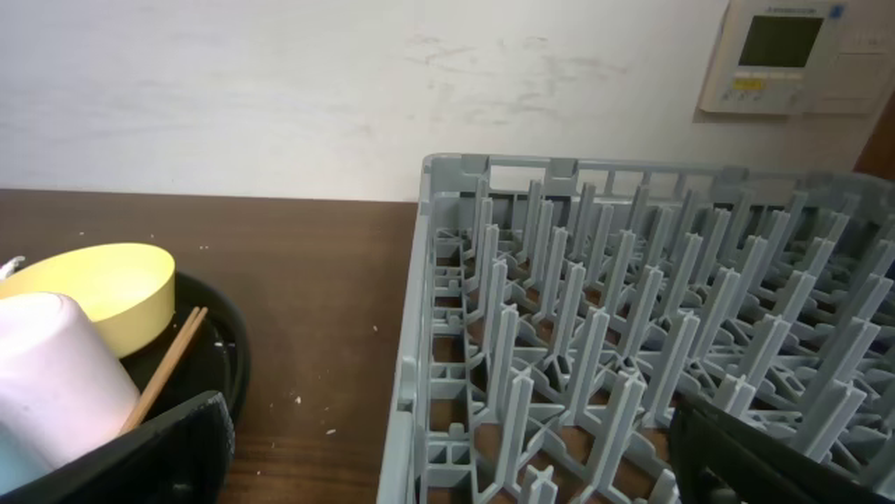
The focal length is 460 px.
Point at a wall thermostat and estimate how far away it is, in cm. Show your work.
Location: (783, 52)
Opposite edges: (715, 54), (834, 59)
Size in pixels = sqrt((834 - 715)**2 + (59 - 54)**2) = 119 px
Actual size ~ 13.6 cm
Depth = focal length * actual size / size in pixels = 460 * 13.6 / 119 = 52.6 cm
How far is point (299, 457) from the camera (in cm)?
27.6
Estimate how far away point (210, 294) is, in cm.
38.3
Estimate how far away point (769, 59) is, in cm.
52.0
